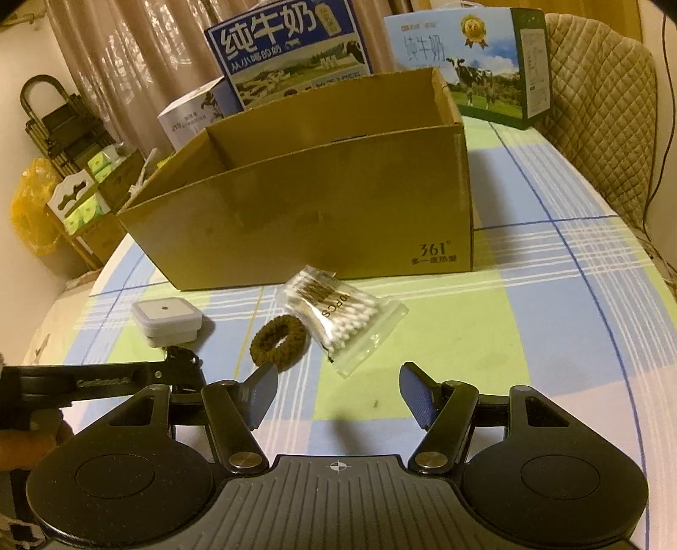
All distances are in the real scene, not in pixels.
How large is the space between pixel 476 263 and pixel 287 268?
16.6 cm

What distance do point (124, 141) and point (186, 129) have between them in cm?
160.1

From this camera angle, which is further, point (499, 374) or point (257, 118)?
point (257, 118)

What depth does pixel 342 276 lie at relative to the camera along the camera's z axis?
0.911 ft

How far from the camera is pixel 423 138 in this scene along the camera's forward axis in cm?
16.6

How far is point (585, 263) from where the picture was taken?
21.1 centimetres

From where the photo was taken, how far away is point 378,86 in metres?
0.315

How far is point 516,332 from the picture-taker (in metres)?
0.198

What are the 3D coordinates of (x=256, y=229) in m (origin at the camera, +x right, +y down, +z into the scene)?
(-0.068, -0.052, 0.250)

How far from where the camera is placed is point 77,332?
0.388 metres

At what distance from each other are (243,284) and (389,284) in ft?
0.490

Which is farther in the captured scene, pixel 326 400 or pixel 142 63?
pixel 142 63

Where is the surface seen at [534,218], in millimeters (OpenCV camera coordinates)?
(193, -74, 263)

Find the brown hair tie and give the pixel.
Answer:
(276, 340)

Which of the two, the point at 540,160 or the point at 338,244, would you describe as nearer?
the point at 338,244

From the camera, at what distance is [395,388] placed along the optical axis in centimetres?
20.2

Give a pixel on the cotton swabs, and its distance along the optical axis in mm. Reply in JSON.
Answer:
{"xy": [339, 314], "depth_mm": 236}

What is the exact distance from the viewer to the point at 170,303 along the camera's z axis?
0.289 metres

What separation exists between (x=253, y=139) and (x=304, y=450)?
39.5 cm
